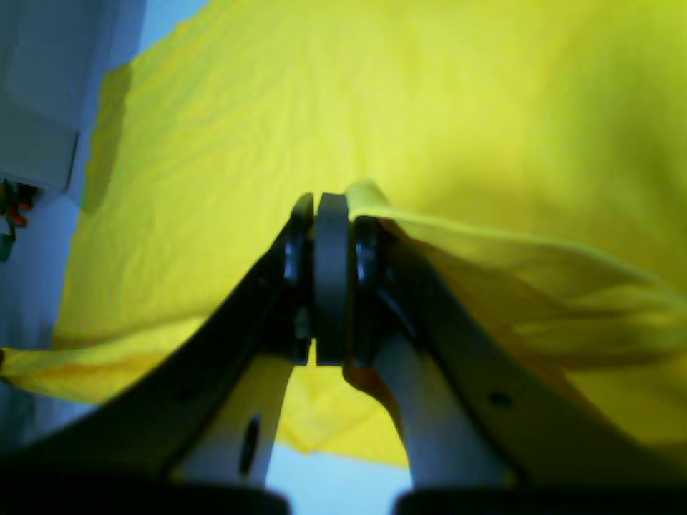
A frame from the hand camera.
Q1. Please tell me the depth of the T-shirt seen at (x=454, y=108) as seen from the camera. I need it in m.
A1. approximately 0.241 m

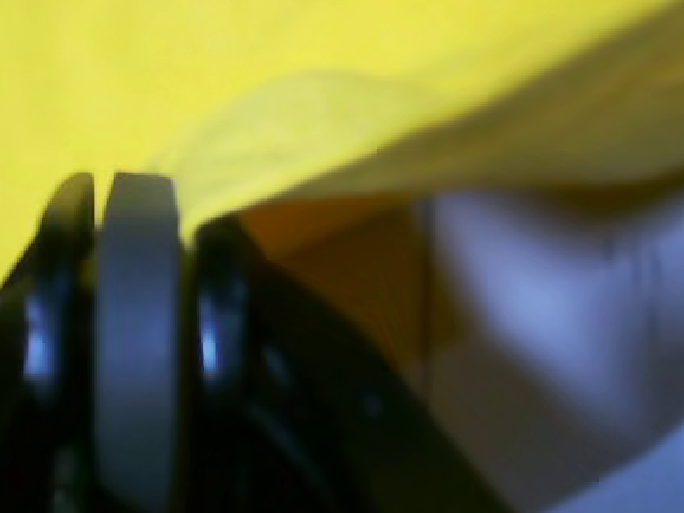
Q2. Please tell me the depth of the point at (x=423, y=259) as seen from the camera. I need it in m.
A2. approximately 0.203 m

